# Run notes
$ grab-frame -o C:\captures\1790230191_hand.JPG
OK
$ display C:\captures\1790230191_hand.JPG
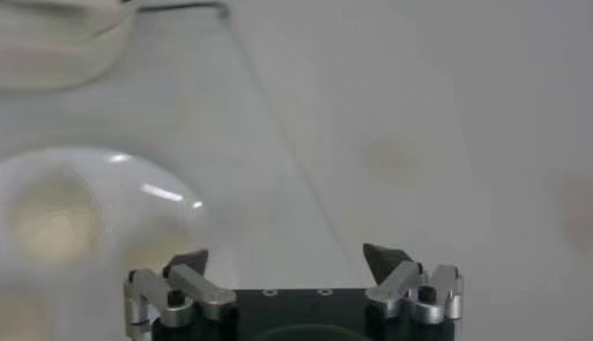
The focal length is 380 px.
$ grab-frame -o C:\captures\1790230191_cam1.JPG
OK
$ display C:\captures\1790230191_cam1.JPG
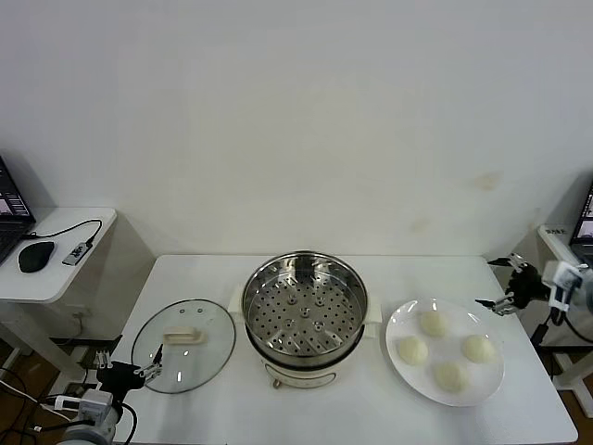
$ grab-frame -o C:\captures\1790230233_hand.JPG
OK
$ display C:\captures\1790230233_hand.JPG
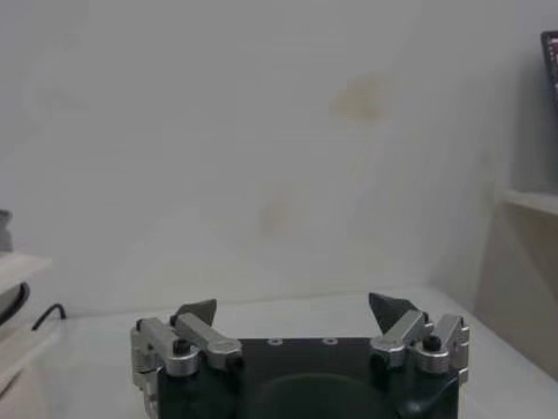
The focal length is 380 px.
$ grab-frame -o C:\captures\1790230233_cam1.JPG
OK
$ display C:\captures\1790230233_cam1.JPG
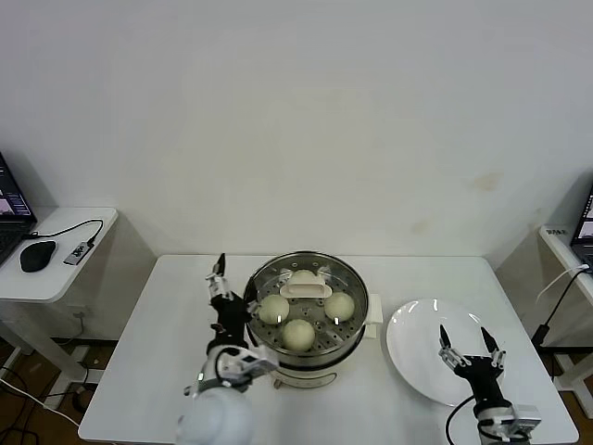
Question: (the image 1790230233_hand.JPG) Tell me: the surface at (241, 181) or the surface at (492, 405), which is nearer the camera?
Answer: I'd say the surface at (492, 405).

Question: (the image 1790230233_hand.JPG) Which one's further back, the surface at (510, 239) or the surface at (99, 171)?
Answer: The surface at (510, 239) is further.

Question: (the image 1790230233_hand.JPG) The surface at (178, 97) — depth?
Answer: The depth is 57.0cm.

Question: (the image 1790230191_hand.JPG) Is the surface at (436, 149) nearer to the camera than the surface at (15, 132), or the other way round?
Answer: That would be the surface at (15, 132).

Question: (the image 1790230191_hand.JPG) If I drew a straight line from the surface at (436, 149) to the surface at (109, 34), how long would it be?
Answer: Looks like 40.1cm.

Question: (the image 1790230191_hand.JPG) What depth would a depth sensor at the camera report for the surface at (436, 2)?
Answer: 43.2cm.

